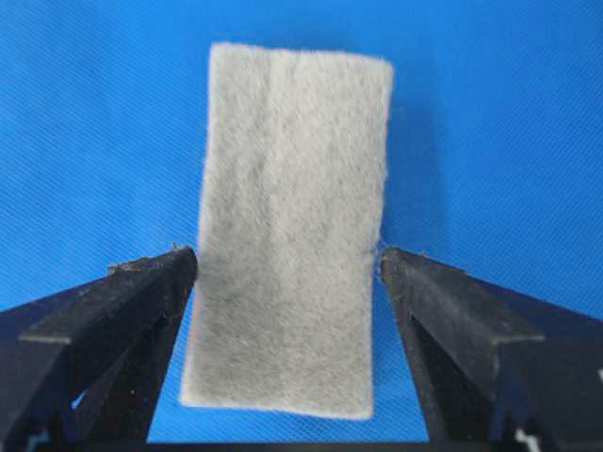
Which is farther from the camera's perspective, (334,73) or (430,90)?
(430,90)

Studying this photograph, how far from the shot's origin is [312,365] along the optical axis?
0.564 ft

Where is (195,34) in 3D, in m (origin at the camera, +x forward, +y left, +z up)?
(0.220, 0.037, 0.072)

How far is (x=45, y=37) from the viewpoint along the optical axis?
0.718 feet

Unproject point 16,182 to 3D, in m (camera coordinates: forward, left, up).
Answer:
(0.212, 0.097, 0.018)

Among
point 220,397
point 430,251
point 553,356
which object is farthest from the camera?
point 430,251

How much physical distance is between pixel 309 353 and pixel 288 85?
79 mm

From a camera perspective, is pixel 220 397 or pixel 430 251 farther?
pixel 430 251

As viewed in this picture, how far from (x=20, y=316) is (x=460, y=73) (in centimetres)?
17.7

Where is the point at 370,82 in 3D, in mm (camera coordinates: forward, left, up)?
(182, -22, 45)

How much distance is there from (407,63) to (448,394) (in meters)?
0.135

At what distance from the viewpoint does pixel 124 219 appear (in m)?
0.212

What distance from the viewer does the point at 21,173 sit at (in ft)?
0.697

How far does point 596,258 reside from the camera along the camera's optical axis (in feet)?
0.699

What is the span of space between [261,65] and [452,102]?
0.250 ft

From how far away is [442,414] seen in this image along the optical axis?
0.405ft

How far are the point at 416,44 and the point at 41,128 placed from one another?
0.137 meters

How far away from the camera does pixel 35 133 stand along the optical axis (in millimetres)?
214

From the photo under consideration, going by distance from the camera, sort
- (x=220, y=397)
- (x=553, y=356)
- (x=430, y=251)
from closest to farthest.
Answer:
1. (x=553, y=356)
2. (x=220, y=397)
3. (x=430, y=251)

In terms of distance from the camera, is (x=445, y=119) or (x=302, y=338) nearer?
(x=302, y=338)

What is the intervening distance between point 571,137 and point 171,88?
0.144m

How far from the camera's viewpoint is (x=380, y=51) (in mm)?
221

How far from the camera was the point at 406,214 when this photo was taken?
214 mm
